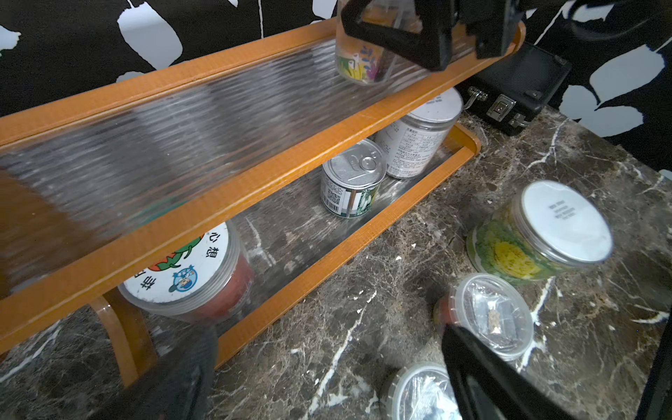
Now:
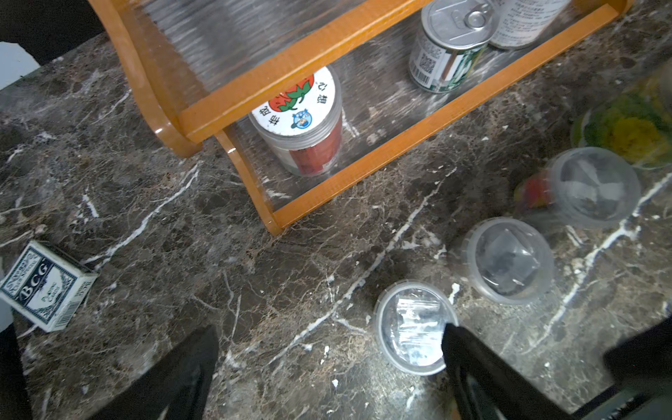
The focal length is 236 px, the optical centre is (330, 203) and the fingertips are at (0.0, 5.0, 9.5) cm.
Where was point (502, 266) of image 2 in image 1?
out of view
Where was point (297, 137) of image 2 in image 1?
[176, 302]
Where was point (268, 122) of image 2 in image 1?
[139, 286]
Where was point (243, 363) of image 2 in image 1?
out of view
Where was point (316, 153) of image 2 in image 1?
[211, 307]
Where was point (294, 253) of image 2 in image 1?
out of view
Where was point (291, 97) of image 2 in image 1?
[176, 252]
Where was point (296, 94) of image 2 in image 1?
[183, 248]
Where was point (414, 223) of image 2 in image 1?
[339, 366]
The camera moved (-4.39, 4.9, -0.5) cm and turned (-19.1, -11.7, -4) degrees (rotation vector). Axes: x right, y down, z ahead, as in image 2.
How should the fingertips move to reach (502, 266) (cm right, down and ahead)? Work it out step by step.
Match in image 1: out of view, so can't triangulate
Depth: about 20.3 cm
Right of the camera: about 14.9 cm
Down from the camera: about 5.1 cm
Offset = (right, down, depth) - fingertips = (14.9, 5.1, 20.3) - (0.0, 5.0, 9.5) = (14.9, 0.1, 10.8) cm
Between the fingers? no
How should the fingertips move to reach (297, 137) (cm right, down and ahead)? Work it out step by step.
Match in image 1: (176, 302)
Lens distortion: small, but non-square pixels can throw off triangulation
Depth: about 19.4 cm
Right of the camera: about -2.7 cm
Down from the camera: about -5.1 cm
Offset = (right, down, depth) - fingertips = (-2.7, -5.1, 19.4) - (0.0, 5.0, 9.5) = (-2.7, -10.1, 9.9) cm
Between the fingers? no
